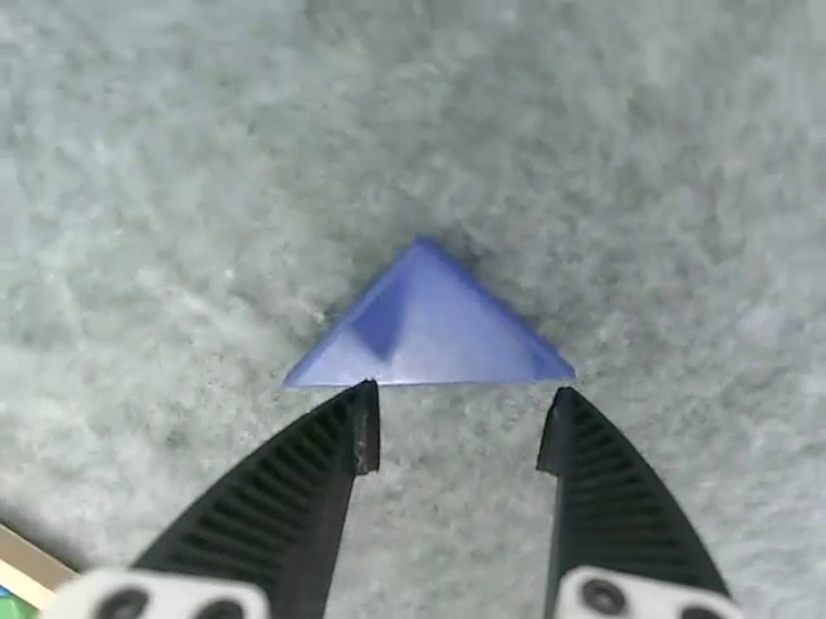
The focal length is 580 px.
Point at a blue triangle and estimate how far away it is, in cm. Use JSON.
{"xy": [426, 330], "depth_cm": 13.0}
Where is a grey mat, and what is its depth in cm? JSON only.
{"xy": [155, 156], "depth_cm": 12.4}
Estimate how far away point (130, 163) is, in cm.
12.5
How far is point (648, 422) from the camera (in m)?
0.14
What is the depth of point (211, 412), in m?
0.15
